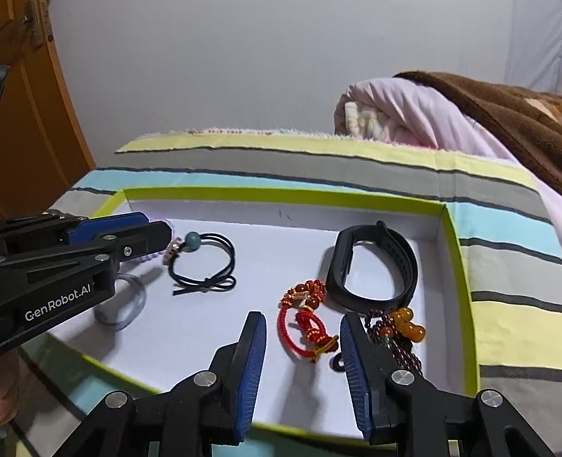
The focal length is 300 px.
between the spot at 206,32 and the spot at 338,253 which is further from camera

That would be the spot at 206,32.

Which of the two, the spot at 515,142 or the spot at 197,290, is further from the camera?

The spot at 515,142, by depth.

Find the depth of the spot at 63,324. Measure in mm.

180 mm or so.

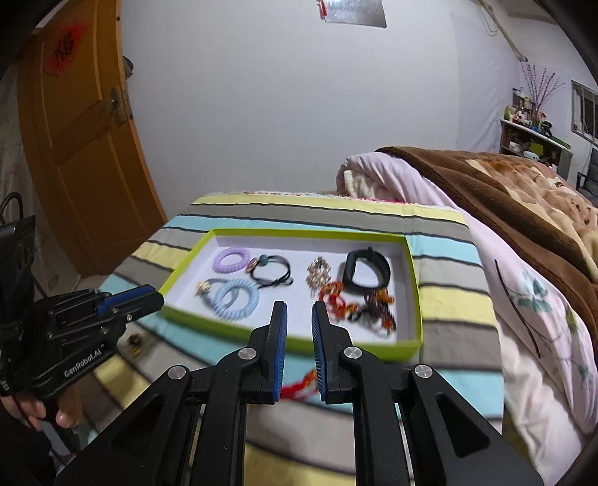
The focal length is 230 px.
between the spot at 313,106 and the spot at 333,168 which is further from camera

That would be the spot at 333,168.

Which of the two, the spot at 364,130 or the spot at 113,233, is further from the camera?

The spot at 364,130, by depth.

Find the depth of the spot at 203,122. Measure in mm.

1051 mm or so.

